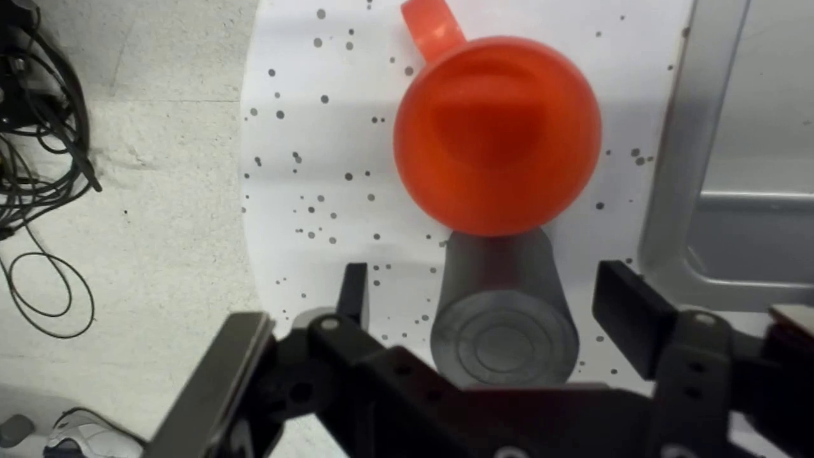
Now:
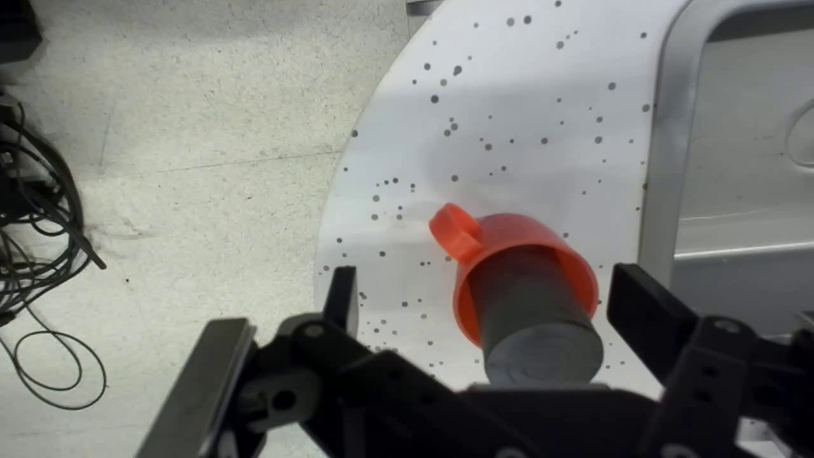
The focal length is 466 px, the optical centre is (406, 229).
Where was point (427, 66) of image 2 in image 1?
out of view
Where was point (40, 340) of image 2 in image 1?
[35, 262]
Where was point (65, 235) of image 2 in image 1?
[68, 155]
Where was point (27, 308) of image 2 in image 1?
[25, 226]
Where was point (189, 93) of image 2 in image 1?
[208, 20]
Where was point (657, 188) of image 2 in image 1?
[697, 33]
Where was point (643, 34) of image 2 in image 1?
out of view
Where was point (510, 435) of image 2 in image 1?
on the gripper
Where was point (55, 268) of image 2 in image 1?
[55, 188]
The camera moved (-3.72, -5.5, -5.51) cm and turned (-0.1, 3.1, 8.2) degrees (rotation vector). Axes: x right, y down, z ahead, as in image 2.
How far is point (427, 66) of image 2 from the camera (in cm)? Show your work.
Same point in image 1: out of view, so can't triangulate
Estimated depth ≈ 19.1 cm
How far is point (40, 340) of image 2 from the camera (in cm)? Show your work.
Same point in image 1: (35, 262)
Lens distortion: small
Corrected for the turn = (35, 262) rotated by (0.1, -3.1, -8.2) degrees = (1, 320)
Disparity in x = 1 - 40 = -39 px
Pixels from centre = 1 - 406 = -405 px
Depth = (focal length * move right - pixels from centre * move ahead) / disparity = (466 * (-3.72) - (-405) * (-5.51)) / (-39) = (-1733.52 - 2231.55) / (-39) = -3965.07 / (-39) = 101.7 cm
